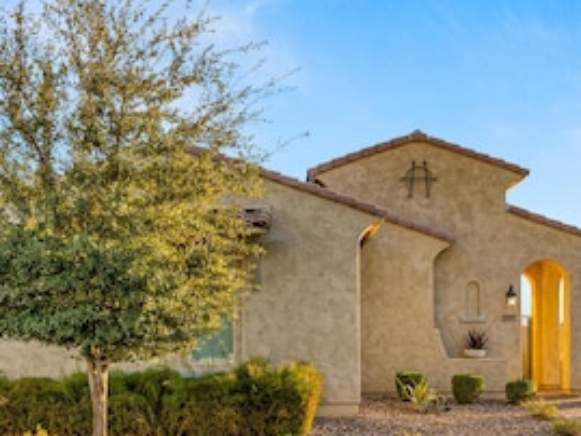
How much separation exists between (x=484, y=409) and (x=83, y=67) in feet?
38.0

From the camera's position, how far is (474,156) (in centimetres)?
2026

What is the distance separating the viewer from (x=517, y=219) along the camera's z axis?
66.3 ft

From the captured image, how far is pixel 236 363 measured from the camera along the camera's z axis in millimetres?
15018

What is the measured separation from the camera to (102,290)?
28.7 ft

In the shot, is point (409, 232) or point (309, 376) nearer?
point (309, 376)

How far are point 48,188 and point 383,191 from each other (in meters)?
12.3

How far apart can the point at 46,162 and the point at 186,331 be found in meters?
2.46

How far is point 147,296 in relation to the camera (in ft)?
28.7

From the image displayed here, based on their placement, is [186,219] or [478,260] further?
[478,260]

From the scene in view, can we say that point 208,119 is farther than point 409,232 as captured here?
No

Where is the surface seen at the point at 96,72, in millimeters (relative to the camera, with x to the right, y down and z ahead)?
(-2134, -1595, 9176)

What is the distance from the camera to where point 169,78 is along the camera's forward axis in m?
9.62

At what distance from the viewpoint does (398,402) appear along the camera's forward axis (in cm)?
1760

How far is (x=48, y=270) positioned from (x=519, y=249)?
14040mm

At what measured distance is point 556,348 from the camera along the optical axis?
850 inches

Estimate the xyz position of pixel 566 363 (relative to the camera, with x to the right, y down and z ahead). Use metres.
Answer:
(6.74, 3.57, 20.57)

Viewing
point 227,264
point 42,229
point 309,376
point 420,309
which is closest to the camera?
point 42,229

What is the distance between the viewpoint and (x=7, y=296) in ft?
28.9

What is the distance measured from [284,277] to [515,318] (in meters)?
7.45

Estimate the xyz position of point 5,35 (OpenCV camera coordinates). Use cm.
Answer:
(-326, -208, 954)

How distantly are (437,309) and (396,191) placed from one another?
3.01 metres

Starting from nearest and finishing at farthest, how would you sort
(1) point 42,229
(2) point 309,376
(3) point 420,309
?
(1) point 42,229, (2) point 309,376, (3) point 420,309
